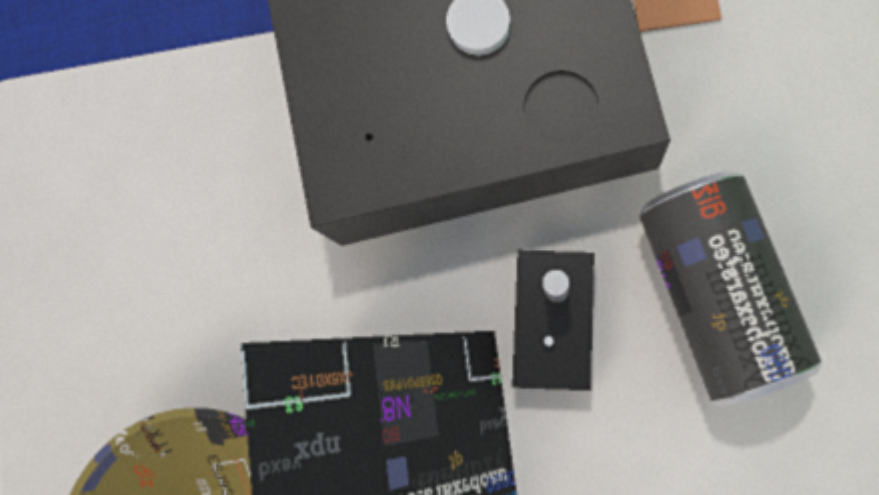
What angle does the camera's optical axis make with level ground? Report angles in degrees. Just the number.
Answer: 79
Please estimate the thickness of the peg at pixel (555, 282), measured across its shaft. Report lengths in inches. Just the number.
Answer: 0.5
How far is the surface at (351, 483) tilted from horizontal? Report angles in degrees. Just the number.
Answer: 60
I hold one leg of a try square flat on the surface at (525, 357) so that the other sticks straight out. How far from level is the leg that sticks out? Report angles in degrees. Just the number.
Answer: 90
